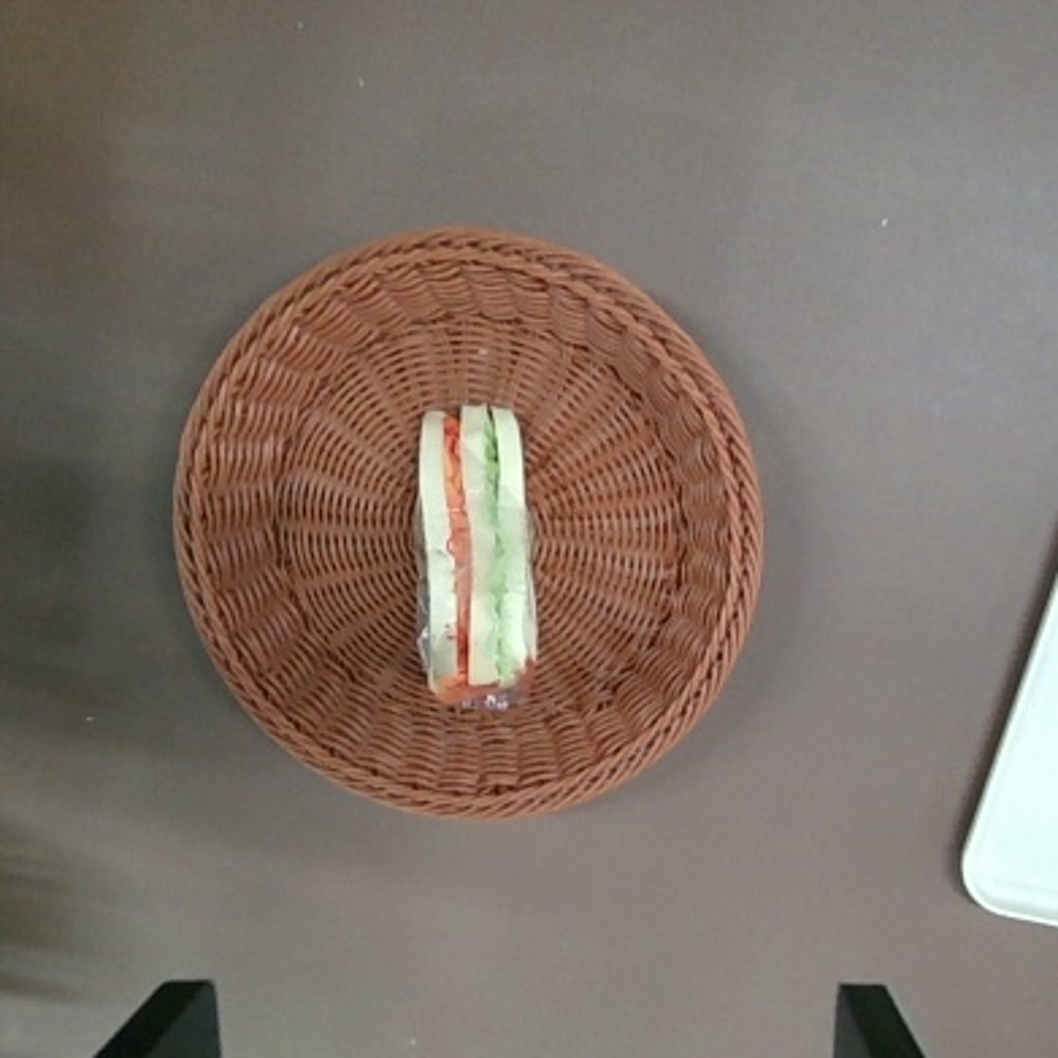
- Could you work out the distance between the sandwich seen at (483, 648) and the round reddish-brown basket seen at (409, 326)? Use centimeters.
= 18.1
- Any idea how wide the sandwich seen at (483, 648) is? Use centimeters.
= 4.7
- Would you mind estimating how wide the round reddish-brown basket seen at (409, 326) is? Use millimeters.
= 288
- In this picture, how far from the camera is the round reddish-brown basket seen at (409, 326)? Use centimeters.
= 53.0
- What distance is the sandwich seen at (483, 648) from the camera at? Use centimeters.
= 46.7
